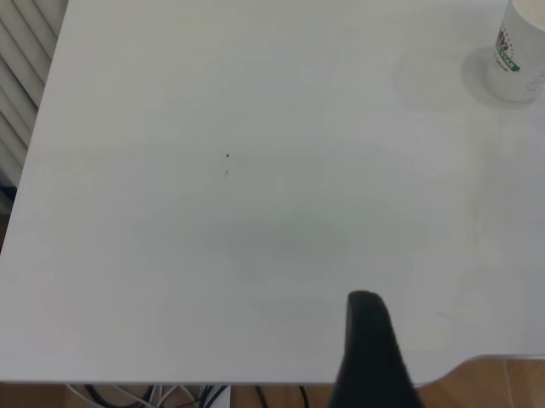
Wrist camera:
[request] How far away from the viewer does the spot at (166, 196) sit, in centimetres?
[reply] Around 51 centimetres.
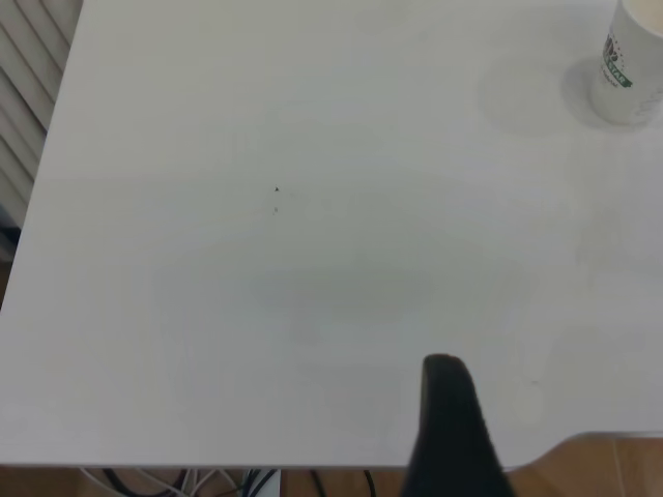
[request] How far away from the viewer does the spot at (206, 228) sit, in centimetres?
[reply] Around 52 centimetres.
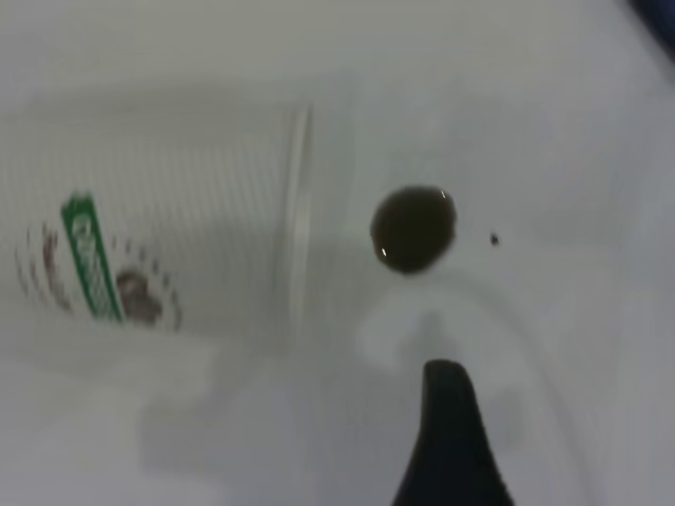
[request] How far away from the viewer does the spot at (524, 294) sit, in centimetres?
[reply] Around 28 centimetres.
